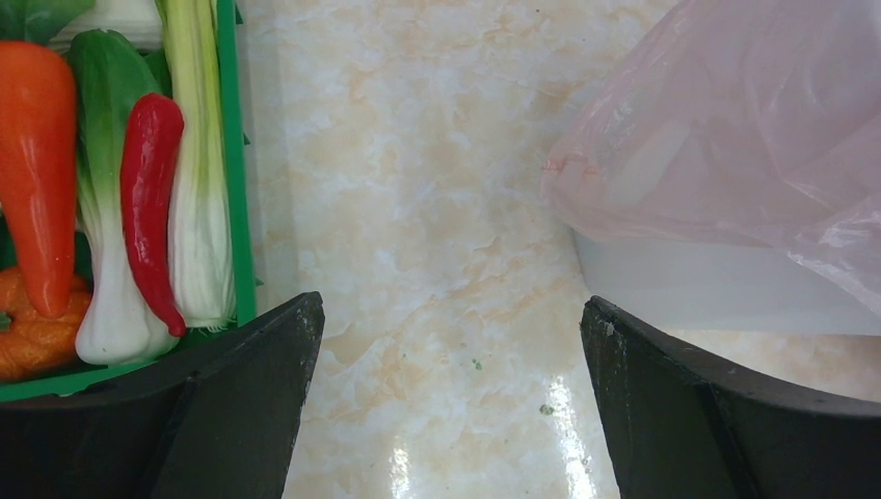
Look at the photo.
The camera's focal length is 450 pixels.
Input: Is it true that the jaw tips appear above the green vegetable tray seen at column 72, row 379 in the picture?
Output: Yes
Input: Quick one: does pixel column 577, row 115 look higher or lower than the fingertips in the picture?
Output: Higher
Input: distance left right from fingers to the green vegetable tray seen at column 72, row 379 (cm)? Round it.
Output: Left 23 cm
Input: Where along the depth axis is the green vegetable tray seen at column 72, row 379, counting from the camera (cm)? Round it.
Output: 27 cm
